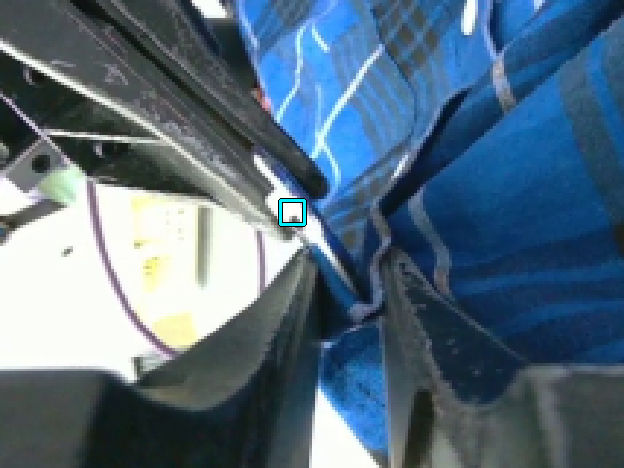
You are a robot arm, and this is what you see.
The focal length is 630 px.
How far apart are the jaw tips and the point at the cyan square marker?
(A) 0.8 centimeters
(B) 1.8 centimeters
B

